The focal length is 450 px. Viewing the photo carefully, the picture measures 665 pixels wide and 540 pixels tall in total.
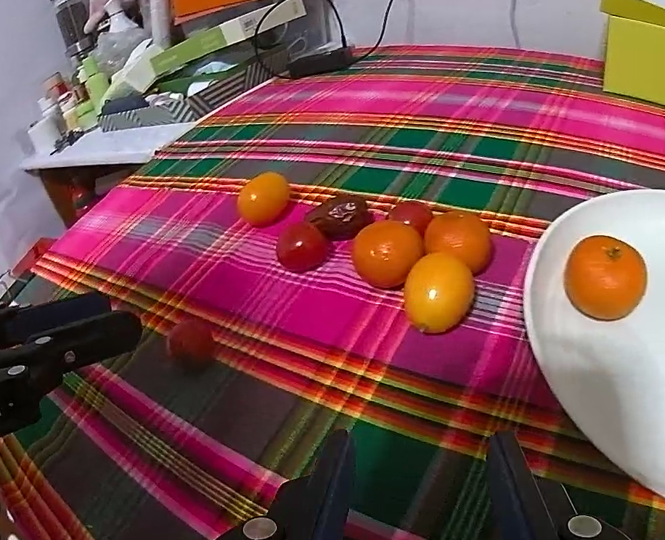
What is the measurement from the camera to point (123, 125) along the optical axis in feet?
2.306

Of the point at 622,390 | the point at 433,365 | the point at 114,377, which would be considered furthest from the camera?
the point at 114,377

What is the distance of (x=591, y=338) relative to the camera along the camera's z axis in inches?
6.77

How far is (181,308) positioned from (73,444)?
10.6 cm

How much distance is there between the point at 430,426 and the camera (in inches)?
6.59

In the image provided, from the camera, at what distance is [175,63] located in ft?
2.163

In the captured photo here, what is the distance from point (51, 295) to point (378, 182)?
29.0 cm

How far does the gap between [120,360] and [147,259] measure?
3.96 inches

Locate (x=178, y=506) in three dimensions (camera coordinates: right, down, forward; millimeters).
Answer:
(-71, 97, 165)

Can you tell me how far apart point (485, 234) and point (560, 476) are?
123 millimetres

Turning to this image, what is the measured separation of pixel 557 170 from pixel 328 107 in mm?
273

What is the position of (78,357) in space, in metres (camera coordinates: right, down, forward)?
(-0.106, 0.031, 0.160)

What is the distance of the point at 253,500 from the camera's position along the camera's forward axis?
16.1cm

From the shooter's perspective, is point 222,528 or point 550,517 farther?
point 222,528

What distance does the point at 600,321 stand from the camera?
0.177 meters

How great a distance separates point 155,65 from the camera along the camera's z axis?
68.5 cm

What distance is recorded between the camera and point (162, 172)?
459 mm

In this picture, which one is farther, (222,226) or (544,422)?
(222,226)

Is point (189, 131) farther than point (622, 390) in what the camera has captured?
Yes

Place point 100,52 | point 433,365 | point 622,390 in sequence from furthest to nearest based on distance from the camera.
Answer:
point 100,52 → point 433,365 → point 622,390

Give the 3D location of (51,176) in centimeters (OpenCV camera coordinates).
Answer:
(-74.9, -26.6, 99.2)

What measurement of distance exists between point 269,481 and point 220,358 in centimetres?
7.8

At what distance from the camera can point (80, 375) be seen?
0.803 feet
